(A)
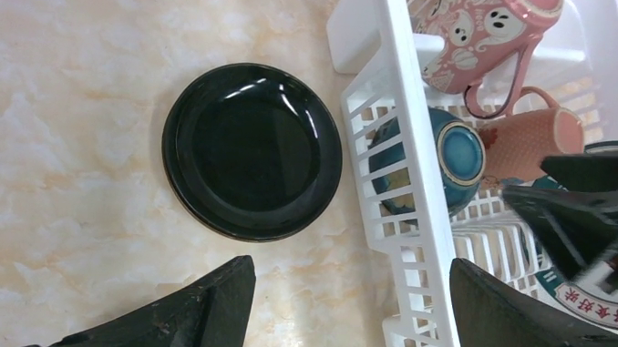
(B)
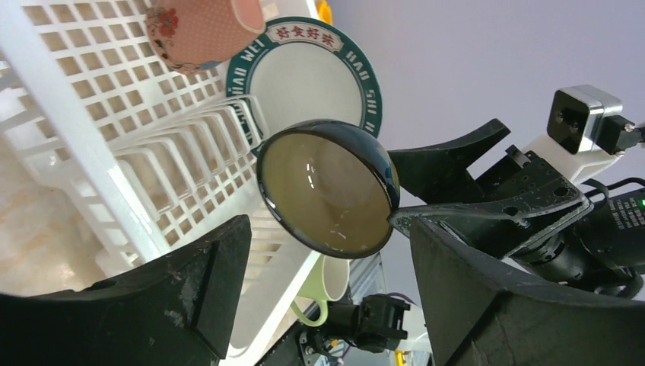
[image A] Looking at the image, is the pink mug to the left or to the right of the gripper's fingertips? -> right
